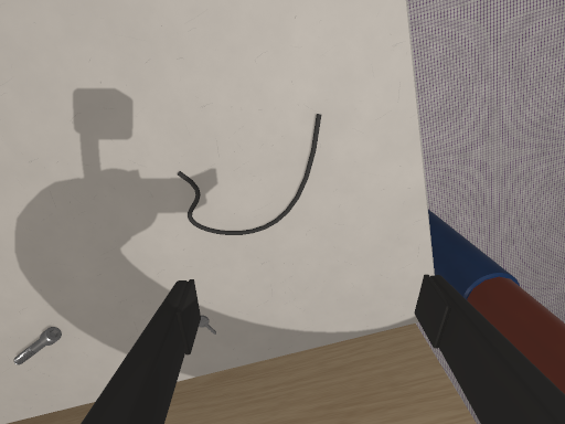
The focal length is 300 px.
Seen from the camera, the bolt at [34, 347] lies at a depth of nineteen inches.
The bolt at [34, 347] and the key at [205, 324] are eleven inches apart.
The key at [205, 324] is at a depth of nineteen inches.
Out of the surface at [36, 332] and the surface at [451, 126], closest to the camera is the surface at [36, 332].
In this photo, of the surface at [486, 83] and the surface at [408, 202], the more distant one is the surface at [486, 83].
